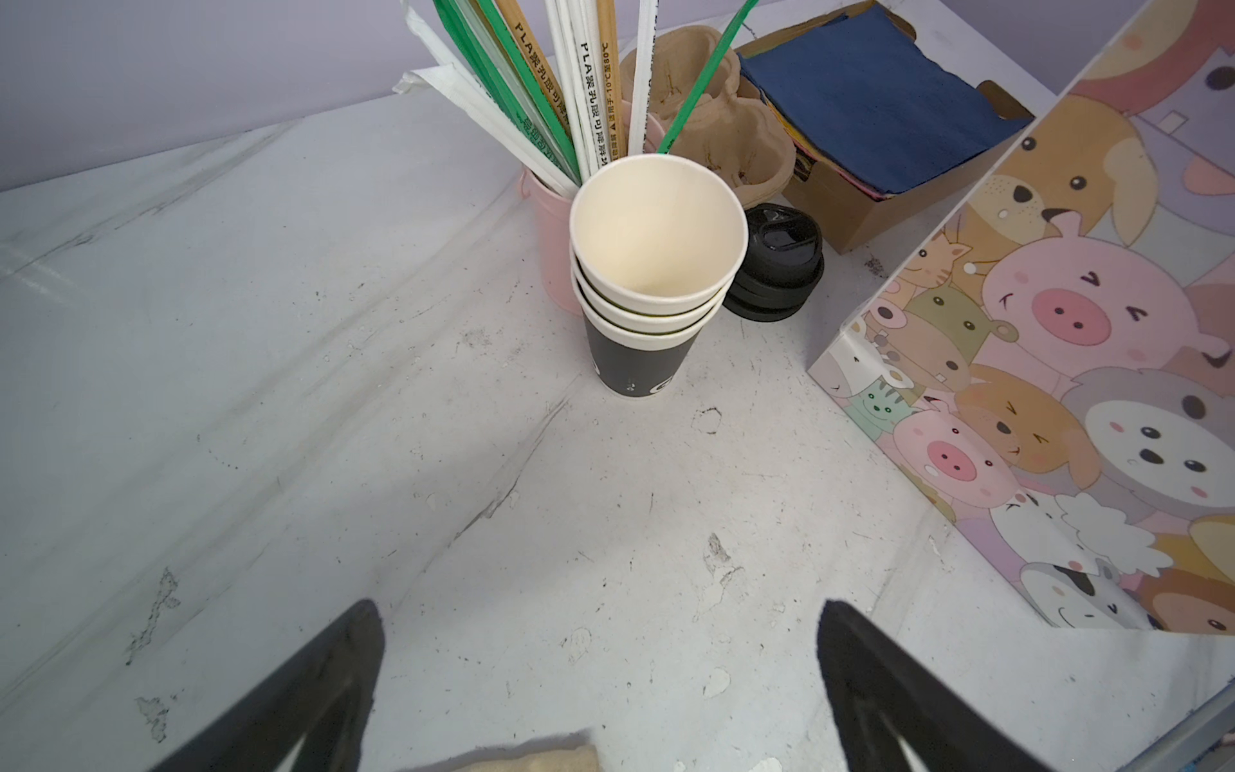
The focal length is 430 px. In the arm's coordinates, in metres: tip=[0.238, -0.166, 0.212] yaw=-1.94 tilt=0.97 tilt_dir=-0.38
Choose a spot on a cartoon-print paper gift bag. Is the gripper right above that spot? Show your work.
Cartoon-print paper gift bag: pixel (1031, 368)
Going straight down, the gripper lands at: (601, 629)
Gap right in the image ~ 0.201 m
Gap up in the image ~ 0.100 m
Image right, in the arm's axes = (cos(yaw), sin(yaw)) = (cos(-1.94), sin(-1.94)) = (-0.361, -0.933)
Image up, in the arm's axes = (-sin(yaw), cos(yaw)) = (0.933, -0.361)
Move = gap right * image right + gap up * image up = 0.201 * (-0.361, -0.933) + 0.100 * (0.933, -0.361) = (0.021, -0.224) m
New position = tip + move = (0.238, -0.166) + (0.021, -0.224) = (0.259, -0.390) m
Length of the move = sqrt(0.021**2 + (-0.224)**2) = 0.225 m
Lined up (within 0.02 m)? 0.225 >= 0.02, so no
